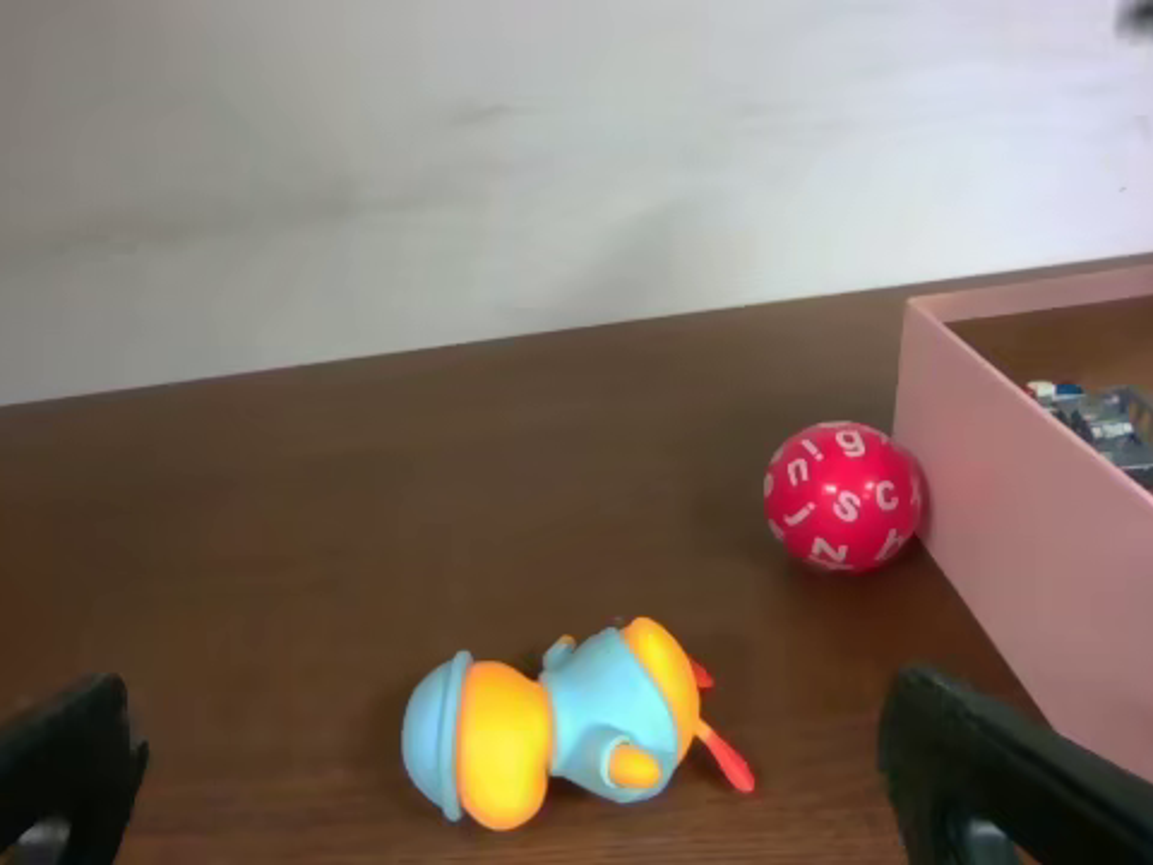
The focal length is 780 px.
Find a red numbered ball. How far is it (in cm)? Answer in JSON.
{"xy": [841, 476], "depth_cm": 31.9}
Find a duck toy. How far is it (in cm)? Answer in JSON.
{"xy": [596, 724], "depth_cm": 24.9}
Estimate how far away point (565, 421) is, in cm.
50.0
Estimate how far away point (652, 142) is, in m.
0.563
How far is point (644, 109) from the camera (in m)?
0.552
